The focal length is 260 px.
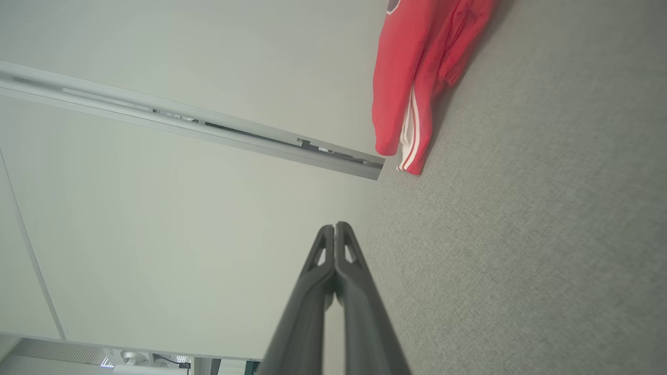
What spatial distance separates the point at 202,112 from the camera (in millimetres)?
641

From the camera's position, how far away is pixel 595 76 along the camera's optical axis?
0.437ft

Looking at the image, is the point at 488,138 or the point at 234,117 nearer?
the point at 488,138

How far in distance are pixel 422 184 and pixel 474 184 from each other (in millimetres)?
70

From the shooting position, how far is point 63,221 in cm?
72.9

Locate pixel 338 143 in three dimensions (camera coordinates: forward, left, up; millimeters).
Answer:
(702, -16, 179)

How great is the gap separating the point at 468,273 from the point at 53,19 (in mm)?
909

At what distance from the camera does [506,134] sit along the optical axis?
0.186m

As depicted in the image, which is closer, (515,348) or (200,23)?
(515,348)

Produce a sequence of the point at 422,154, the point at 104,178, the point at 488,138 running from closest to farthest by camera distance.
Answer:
1. the point at 488,138
2. the point at 422,154
3. the point at 104,178

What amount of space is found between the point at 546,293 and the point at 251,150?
683 mm

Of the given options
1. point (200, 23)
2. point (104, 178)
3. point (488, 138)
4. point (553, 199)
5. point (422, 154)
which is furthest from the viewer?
point (104, 178)

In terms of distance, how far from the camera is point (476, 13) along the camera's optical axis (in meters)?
0.221

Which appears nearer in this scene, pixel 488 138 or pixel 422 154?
pixel 488 138

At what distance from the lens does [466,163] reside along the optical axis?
8.55 inches

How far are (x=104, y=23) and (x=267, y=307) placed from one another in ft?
2.944

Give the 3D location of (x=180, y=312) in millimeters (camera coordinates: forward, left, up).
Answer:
(904, 540, -365)

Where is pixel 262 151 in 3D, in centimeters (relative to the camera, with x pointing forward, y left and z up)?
(69.7, 19.0, 15.6)

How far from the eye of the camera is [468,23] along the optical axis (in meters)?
0.225

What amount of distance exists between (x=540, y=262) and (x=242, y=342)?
108.8 cm

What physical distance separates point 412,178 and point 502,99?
0.116 meters

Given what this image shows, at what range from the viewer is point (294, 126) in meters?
0.674

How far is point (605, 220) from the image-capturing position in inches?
4.65
